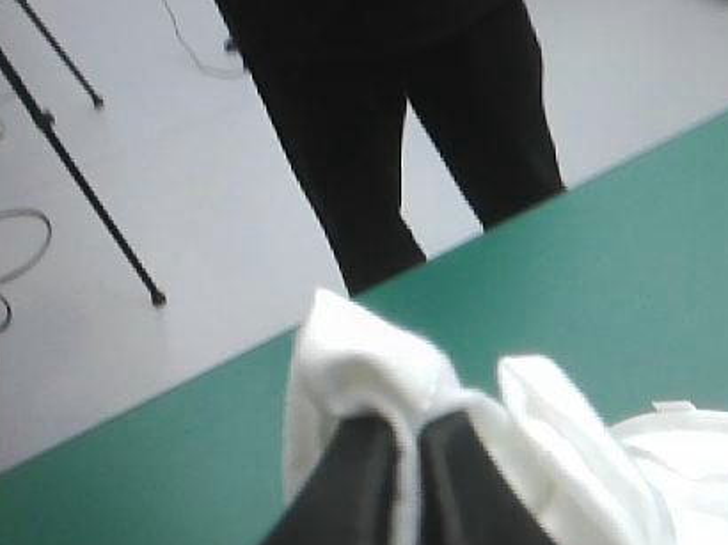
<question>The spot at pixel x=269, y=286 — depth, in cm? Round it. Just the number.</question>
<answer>194</answer>
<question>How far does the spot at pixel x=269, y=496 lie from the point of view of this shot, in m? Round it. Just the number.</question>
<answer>0.67</answer>
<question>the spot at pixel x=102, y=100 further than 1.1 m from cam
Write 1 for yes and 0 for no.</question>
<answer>1</answer>
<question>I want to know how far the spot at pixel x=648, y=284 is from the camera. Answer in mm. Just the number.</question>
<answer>756</answer>
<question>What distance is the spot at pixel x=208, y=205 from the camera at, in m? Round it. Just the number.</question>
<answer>2.17</answer>
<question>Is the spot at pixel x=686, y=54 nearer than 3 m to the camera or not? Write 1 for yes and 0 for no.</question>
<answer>1</answer>
